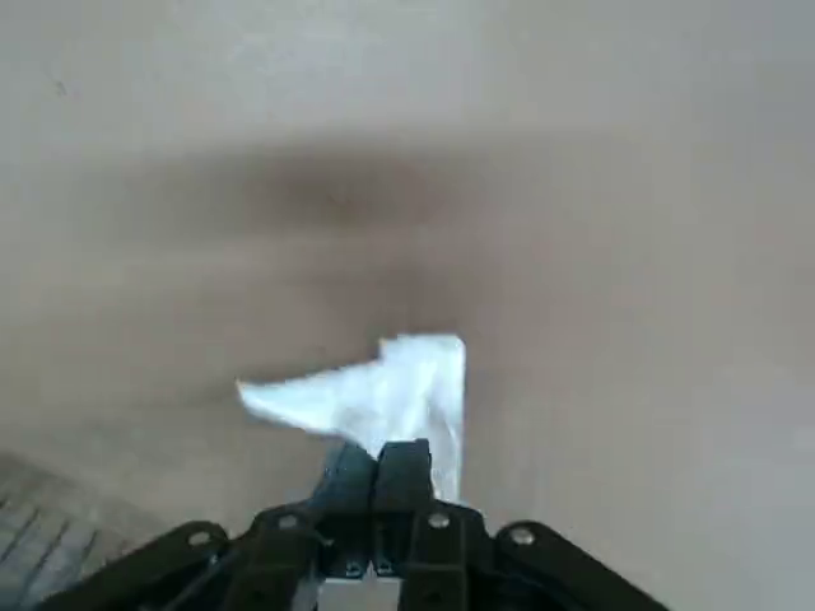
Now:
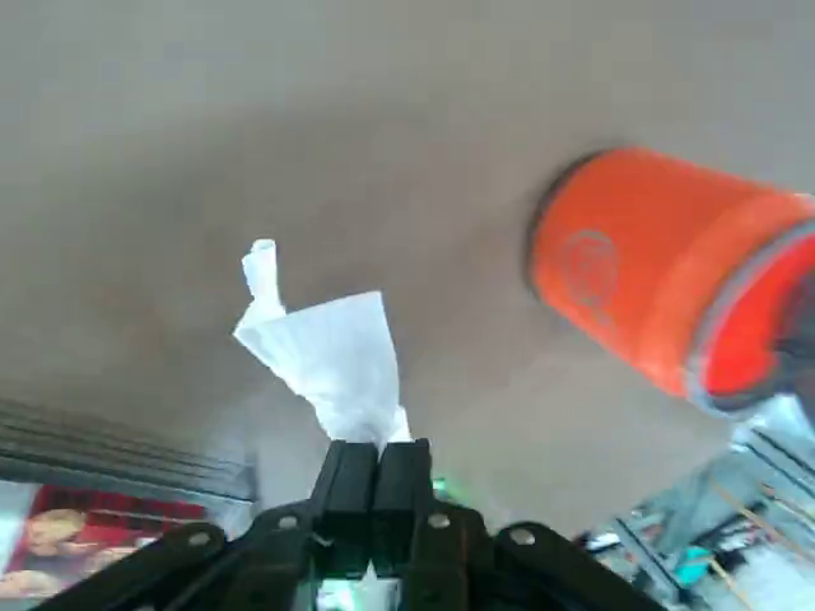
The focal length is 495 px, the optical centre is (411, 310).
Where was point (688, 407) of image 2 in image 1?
out of view
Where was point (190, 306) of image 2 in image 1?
[500, 457]
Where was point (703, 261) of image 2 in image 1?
out of view
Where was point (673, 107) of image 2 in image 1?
out of view
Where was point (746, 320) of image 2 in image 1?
out of view
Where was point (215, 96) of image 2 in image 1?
[681, 128]
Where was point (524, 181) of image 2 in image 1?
out of view
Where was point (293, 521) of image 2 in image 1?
on the gripper
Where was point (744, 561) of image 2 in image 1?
out of view
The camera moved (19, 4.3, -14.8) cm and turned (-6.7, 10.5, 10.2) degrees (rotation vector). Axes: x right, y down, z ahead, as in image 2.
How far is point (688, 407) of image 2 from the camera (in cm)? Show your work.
Match in image 1: out of view, so can't triangulate
Depth ≈ 74.1 cm
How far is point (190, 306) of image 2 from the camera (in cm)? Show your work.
Match in image 1: (500, 457)
Lens distortion: small
Corrected for the turn = (500, 457) rotated by (6.7, -10.5, -10.2) degrees = (426, 385)
Shift in x = 426 − 190 = 236 px
Pixels from centre = 426 − 411 = 15 px
Depth = (focal length × move right − pixels from centre × move ahead) ÷ shift = (495 × 19 − 15 × (-14.8)) ÷ 236 = (9405 − (-222)) ÷ 236 = 9627 ÷ 236 = 40.8 cm
